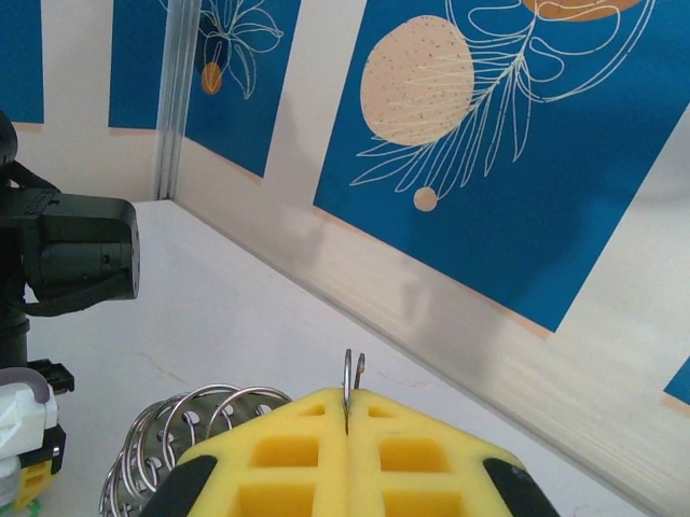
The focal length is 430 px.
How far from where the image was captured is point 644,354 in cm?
48.1

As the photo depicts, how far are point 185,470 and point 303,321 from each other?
57.5 centimetres

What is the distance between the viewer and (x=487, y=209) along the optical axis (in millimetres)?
553

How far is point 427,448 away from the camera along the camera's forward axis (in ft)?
0.233

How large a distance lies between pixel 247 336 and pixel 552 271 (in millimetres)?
398

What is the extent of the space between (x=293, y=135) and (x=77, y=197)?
479 millimetres

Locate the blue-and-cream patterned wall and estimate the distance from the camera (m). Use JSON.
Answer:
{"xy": [518, 161], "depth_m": 0.522}

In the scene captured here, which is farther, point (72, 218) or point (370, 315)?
point (370, 315)

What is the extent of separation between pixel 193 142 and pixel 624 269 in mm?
787

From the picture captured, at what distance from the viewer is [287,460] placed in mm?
73

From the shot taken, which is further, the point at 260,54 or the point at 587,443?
the point at 260,54

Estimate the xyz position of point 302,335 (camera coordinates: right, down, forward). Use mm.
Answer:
(-57, 109, 599)

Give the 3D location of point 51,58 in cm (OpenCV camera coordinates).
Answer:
(-47.2, -32.4, 67.9)

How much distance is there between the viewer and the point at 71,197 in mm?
279

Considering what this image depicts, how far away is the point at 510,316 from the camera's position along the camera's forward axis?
1.842 ft

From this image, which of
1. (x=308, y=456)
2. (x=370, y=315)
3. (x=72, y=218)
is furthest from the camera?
(x=370, y=315)

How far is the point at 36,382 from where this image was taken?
25.2 centimetres

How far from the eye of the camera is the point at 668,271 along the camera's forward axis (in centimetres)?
45.4
